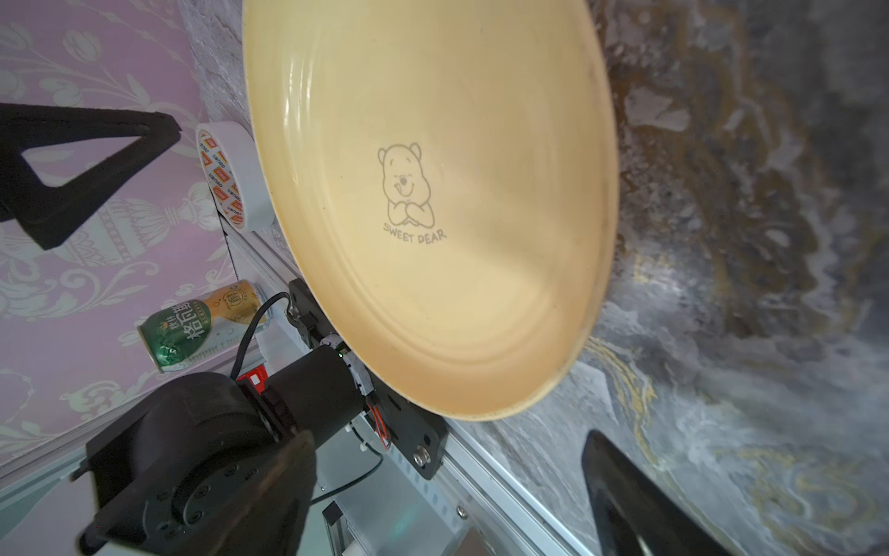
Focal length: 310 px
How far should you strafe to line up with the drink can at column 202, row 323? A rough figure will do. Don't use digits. left: twenty-seven centimetres
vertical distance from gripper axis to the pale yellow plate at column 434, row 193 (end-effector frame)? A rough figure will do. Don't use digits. up: six centimetres
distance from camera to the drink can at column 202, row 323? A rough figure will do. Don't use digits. thirty-four centimetres
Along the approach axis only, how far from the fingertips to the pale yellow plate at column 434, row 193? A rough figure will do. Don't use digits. eight centimetres
